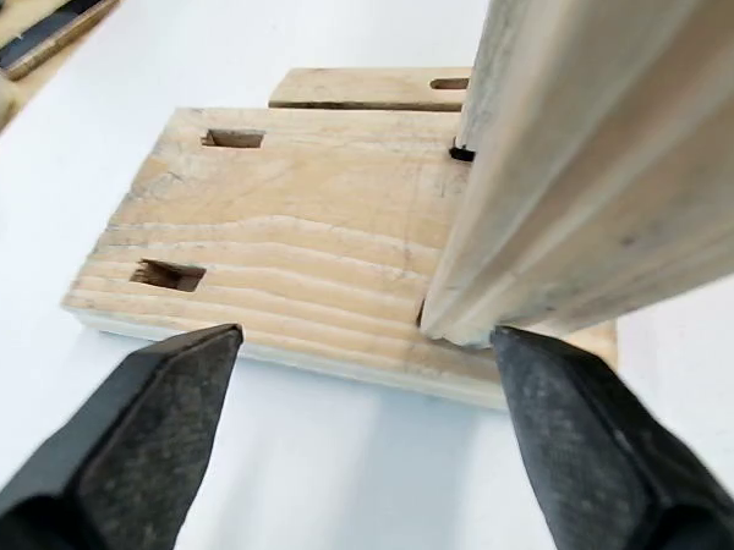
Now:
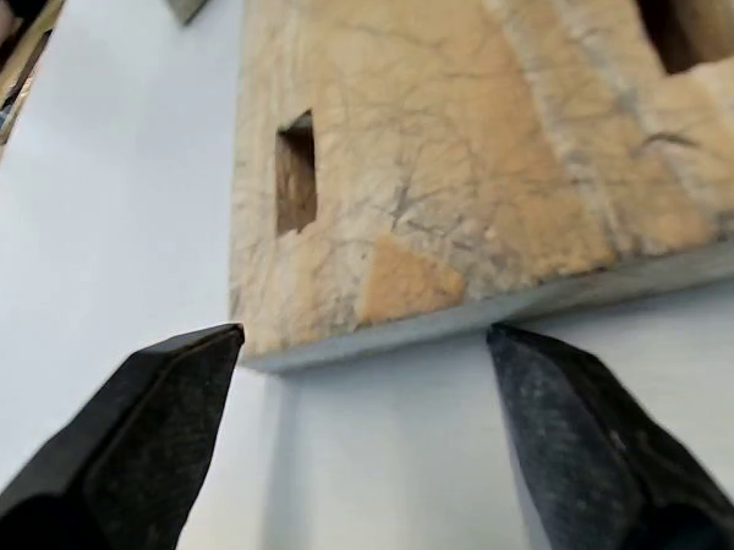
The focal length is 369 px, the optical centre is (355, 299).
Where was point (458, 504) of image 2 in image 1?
out of view
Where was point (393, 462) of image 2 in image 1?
out of view
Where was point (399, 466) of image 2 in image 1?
out of view
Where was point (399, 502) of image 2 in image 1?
out of view
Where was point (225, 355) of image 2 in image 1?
on the gripper
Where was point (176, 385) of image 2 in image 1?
on the gripper
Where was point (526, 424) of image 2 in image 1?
on the gripper
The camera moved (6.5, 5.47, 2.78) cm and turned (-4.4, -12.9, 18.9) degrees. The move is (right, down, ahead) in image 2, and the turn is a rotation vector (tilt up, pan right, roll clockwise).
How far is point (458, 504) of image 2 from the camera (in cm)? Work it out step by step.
Same point in image 1: out of view, so can't triangulate
Depth by eye ≈ 8.7 cm
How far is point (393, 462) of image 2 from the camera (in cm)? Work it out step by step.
Same point in image 1: out of view, so can't triangulate
Depth by eye ≈ 9.6 cm
